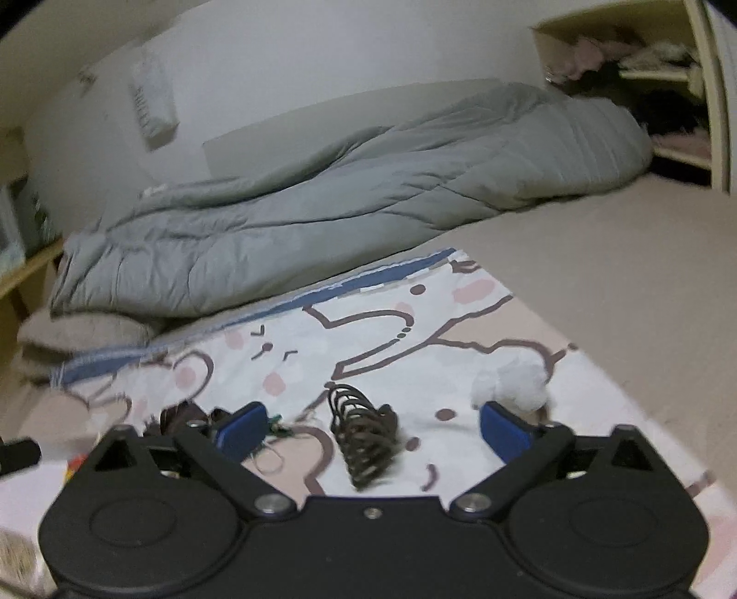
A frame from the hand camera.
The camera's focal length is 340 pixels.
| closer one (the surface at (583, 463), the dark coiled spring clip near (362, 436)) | surface at (583, 463) |
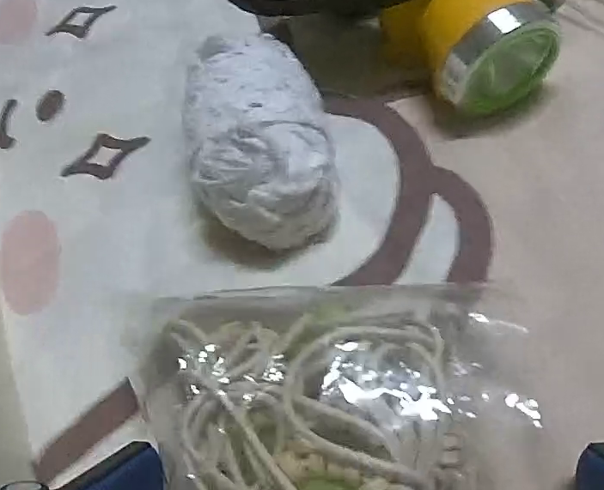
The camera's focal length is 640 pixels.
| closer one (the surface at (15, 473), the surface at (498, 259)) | surface at (15, 473) |
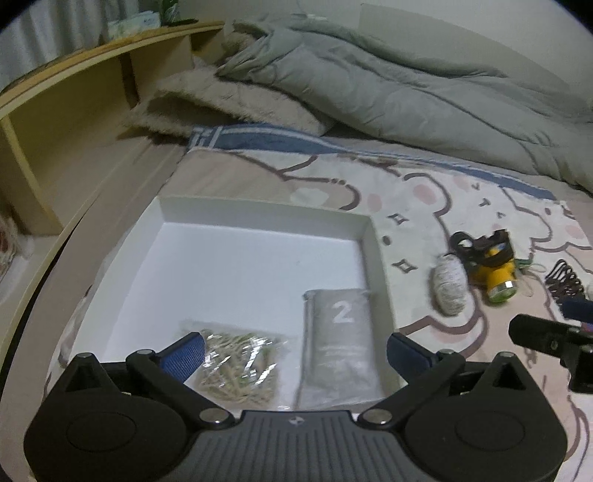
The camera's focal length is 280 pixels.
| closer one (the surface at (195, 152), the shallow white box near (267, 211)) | shallow white box near (267, 211) |
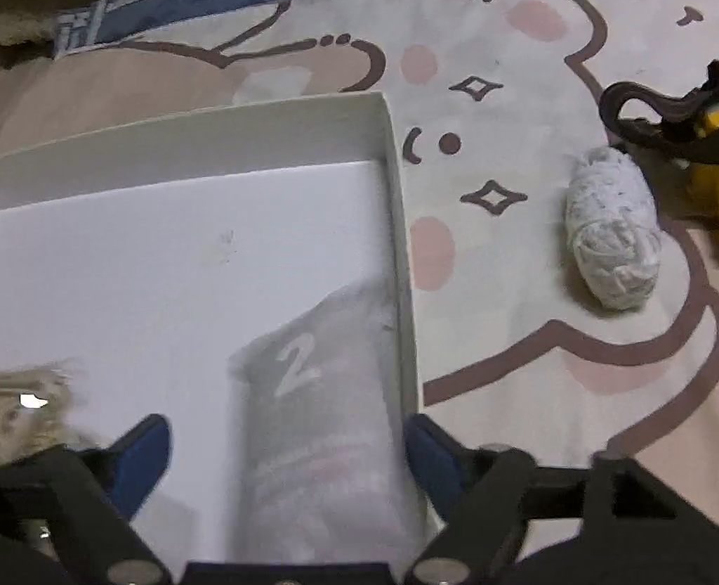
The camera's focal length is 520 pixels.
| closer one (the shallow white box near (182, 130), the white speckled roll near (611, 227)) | white speckled roll |
